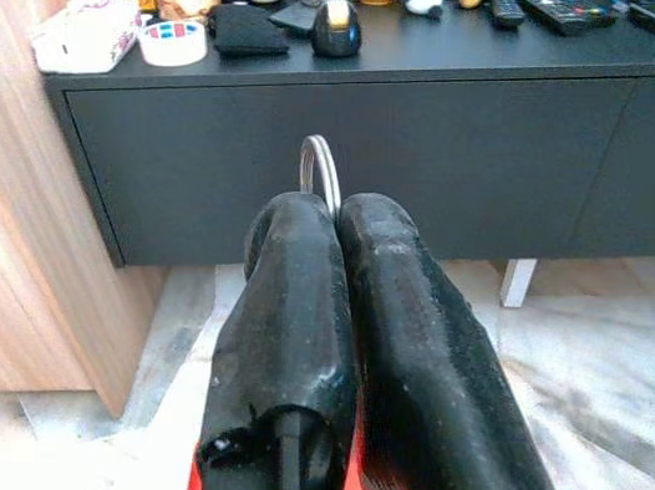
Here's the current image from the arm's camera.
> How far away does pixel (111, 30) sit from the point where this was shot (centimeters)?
66.1
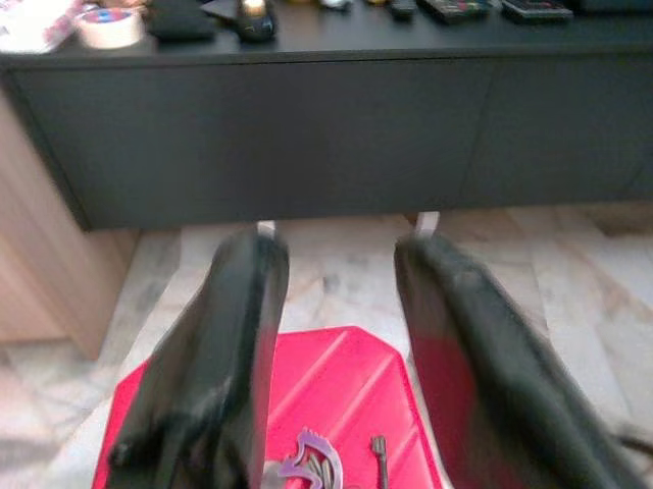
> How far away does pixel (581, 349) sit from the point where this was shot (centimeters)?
89.9
